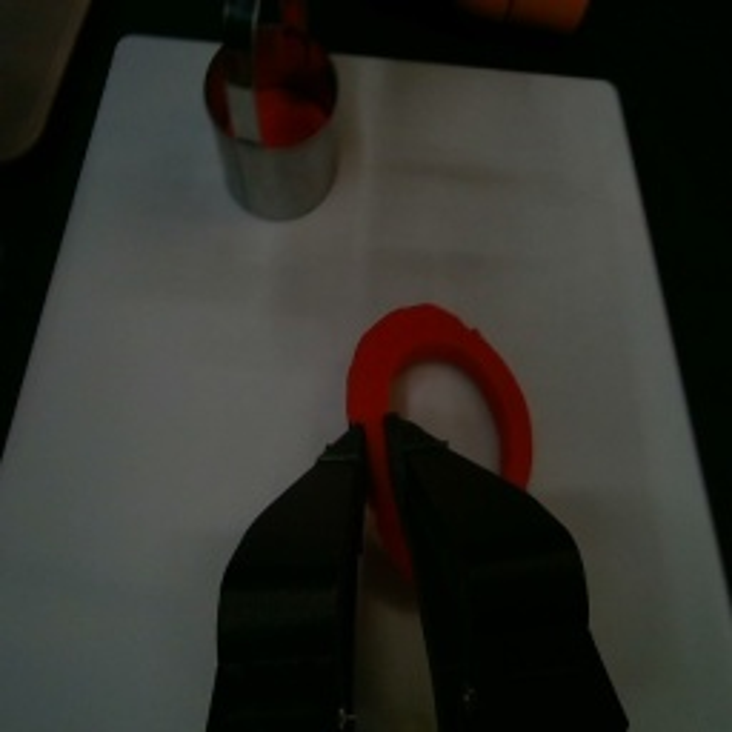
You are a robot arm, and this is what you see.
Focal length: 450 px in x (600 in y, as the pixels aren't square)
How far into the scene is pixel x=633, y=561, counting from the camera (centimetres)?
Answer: 14.5
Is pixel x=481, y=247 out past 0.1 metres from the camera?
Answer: Yes.
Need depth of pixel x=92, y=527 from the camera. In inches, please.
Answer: 5.4
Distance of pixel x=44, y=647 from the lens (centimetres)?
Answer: 12.8
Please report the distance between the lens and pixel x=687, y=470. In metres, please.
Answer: 0.155
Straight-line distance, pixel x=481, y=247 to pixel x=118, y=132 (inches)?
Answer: 6.0
